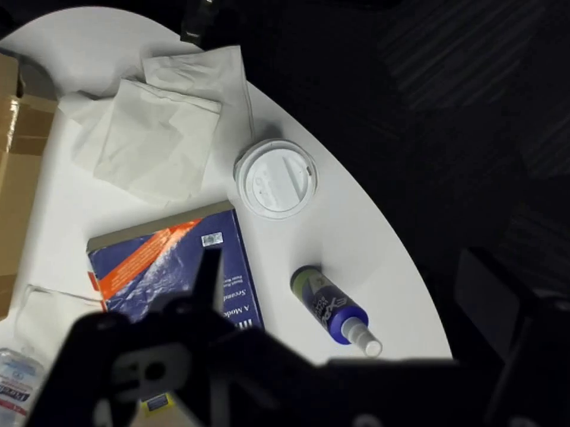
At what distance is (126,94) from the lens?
1.628ft

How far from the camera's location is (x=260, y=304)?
0.649 metres

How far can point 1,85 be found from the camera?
41.5 cm

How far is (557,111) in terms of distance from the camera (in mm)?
1805

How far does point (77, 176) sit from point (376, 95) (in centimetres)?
123.7

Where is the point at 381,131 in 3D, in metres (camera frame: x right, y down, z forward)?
(0.343, -0.292, 1.587)

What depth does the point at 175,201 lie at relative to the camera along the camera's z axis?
0.565m

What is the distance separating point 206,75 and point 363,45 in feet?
3.590

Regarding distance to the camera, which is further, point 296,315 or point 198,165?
point 296,315

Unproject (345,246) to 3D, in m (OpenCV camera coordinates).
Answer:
(0.092, 0.051, 0.675)

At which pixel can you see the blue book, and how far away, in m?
[161,270], 0.539 m

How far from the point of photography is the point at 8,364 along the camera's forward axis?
513 mm

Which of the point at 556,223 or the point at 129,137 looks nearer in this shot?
the point at 129,137

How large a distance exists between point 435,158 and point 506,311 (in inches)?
65.04

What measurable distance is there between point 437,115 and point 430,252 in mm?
536

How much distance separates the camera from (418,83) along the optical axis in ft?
5.209

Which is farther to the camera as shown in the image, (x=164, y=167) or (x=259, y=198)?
(x=164, y=167)

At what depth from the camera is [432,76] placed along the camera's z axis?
5.236 feet
